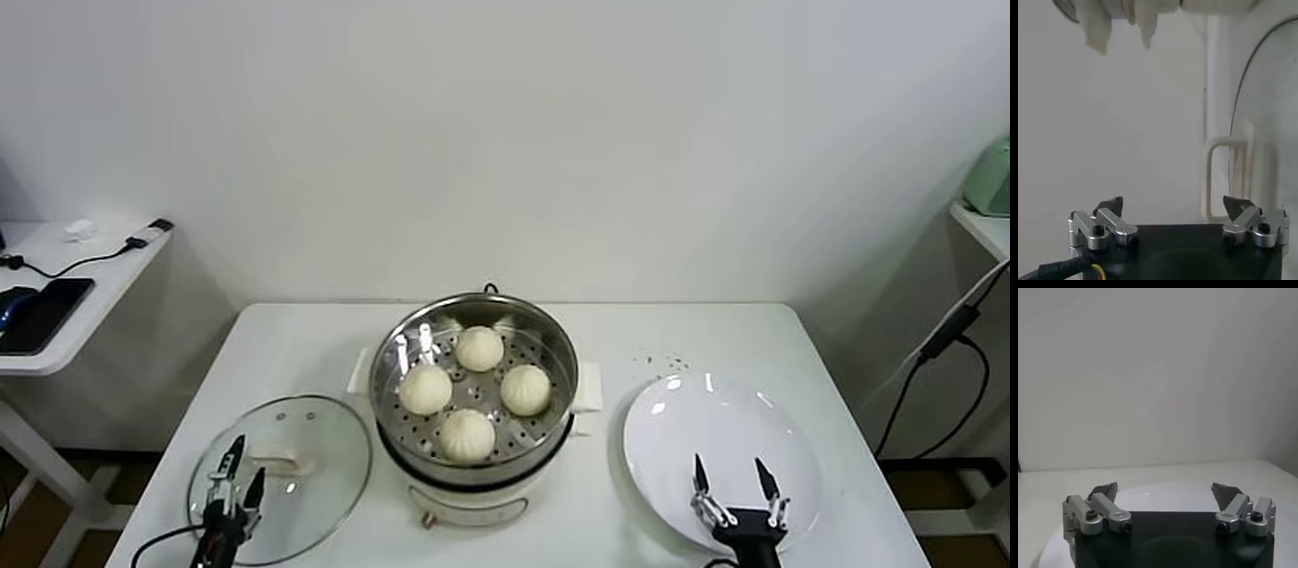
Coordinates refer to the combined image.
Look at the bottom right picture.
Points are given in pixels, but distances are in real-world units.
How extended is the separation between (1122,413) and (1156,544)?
1.704 feet

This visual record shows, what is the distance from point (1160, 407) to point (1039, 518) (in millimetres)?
368

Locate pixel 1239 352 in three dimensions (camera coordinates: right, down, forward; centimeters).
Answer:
(20.5, -19.0, 62.7)

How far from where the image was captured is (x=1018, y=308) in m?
0.57

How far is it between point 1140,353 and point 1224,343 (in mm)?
211

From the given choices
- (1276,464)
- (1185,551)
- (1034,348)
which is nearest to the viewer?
(1185,551)

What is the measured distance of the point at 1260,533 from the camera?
140 millimetres

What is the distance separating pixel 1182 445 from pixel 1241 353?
0.28 metres

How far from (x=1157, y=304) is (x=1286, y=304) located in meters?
0.32

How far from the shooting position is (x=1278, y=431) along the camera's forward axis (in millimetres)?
672

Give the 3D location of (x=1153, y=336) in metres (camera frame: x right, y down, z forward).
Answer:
(-0.012, -0.221, 0.602)

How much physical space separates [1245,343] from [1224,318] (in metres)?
0.08

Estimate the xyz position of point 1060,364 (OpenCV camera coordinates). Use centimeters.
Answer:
(-23.7, -15.4, 59.8)

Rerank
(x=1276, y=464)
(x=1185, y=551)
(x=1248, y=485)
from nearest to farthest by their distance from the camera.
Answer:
(x=1185, y=551), (x=1248, y=485), (x=1276, y=464)

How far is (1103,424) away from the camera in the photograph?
633mm

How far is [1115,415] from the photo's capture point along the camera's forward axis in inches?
24.84

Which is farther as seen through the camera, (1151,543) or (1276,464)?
(1276,464)

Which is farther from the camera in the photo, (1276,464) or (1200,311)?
(1276,464)

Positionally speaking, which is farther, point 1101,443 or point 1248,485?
point 1101,443

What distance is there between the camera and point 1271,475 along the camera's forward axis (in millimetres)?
558

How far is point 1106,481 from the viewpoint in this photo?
1.807ft

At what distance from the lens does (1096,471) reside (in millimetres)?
622

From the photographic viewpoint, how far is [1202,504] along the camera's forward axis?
417mm
